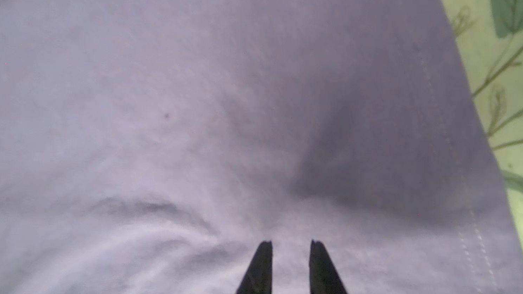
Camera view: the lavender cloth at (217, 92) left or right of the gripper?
Left
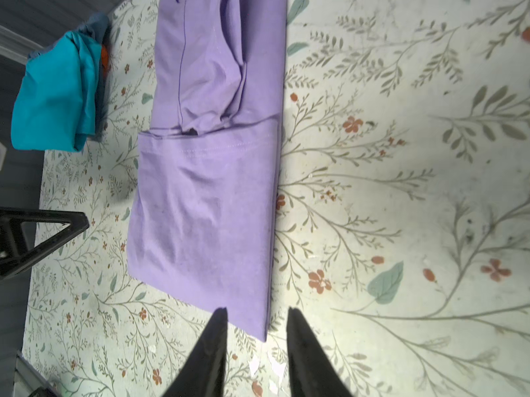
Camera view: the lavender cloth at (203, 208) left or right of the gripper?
Left
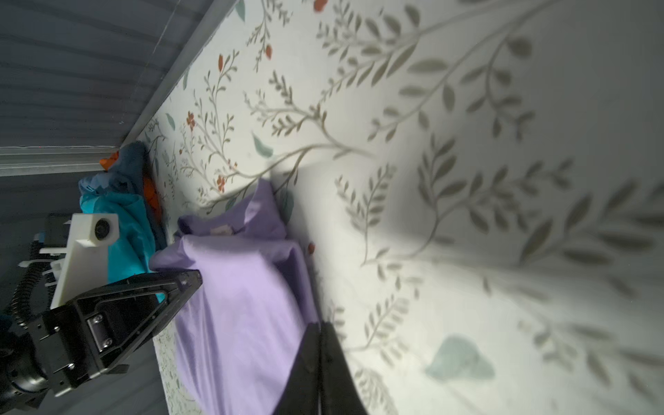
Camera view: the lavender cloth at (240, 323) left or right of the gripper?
Left
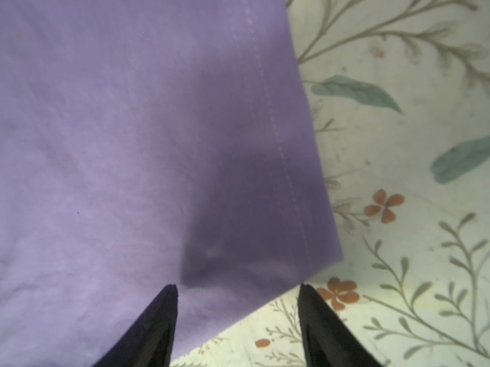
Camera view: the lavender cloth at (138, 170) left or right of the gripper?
Left
